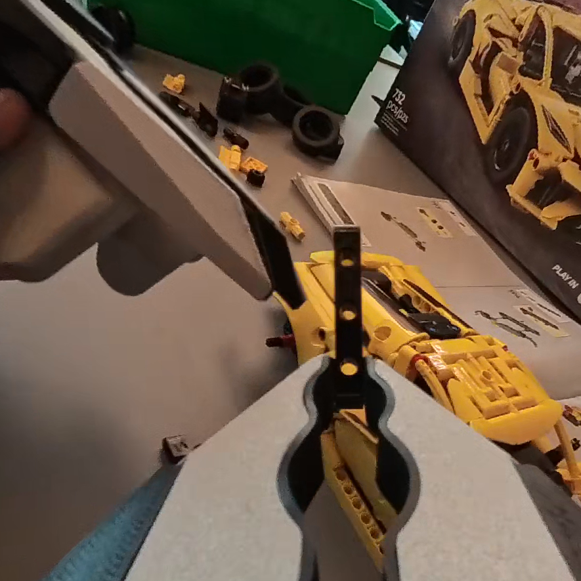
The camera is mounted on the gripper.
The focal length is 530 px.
point (551, 108) range from camera: 51 centimetres
foreground pick, point (260, 34) vs point (528, 308): point (528, 308)
lens-to-point (375, 157) distance: 60 centimetres
measured depth of point (499, 182): 55 centimetres
point (81, 242) to point (528, 308) straight line: 39 centimetres
viewer distance to point (480, 528): 7 centimetres
